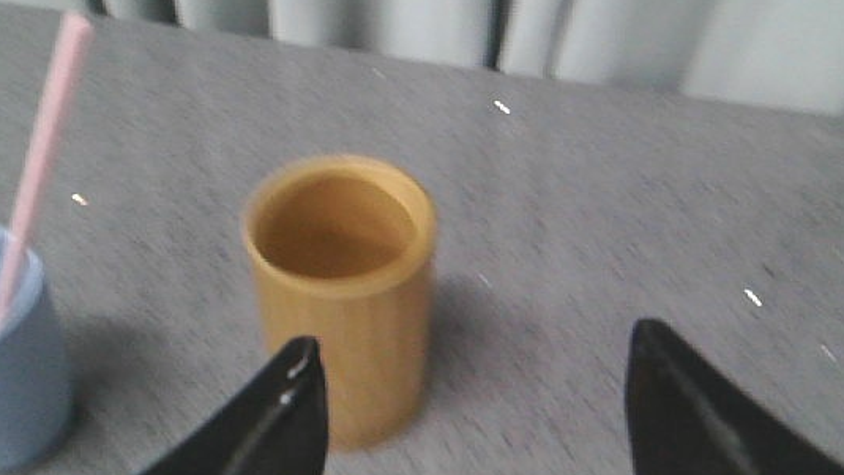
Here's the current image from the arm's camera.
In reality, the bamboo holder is 3.0 inches wide.
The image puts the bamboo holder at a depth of 11.7 inches.
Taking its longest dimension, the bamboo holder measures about 5.7 inches.
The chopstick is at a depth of 12.0 inches.
